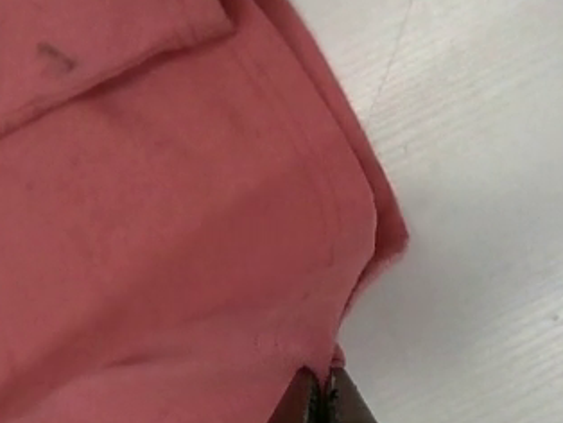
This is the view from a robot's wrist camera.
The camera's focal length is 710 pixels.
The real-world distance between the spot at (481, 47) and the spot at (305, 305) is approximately 12.3 cm.
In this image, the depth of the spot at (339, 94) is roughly 28.1 cm.
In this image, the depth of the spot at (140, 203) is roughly 30.1 cm.
